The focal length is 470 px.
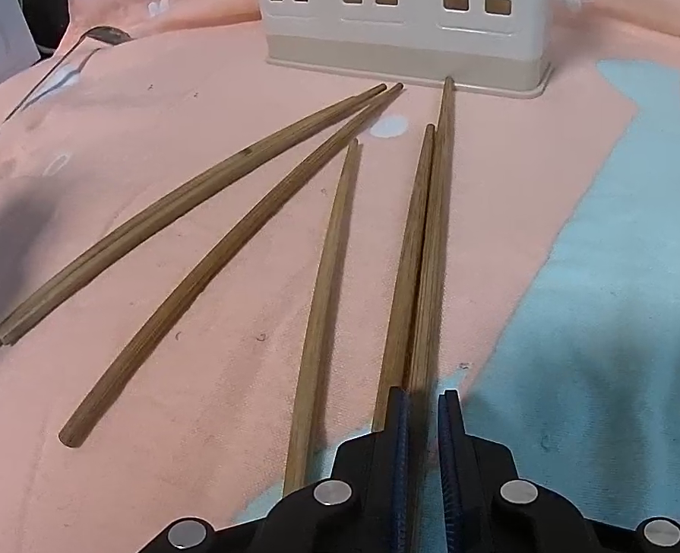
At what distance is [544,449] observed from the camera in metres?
0.116

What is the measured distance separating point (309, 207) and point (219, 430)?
0.327 ft

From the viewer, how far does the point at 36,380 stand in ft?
0.543

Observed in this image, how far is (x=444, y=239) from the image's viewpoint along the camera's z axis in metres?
0.173

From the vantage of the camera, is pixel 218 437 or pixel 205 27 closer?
pixel 218 437

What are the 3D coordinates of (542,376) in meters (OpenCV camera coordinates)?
(0.061, 0.031, 0.131)

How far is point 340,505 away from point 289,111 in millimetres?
226

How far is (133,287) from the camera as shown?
0.613ft

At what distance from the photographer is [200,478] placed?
130mm

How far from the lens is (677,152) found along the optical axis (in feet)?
0.614

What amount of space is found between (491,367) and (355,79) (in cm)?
20.1

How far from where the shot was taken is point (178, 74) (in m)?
0.327

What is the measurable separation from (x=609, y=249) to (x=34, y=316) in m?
0.253

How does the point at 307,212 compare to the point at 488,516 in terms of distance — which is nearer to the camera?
the point at 488,516

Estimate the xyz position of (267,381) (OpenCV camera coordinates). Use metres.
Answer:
(-0.024, 0.033, 0.148)

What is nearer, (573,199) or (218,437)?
(218,437)

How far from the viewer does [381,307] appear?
0.159 m

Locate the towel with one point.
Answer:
[570,19]
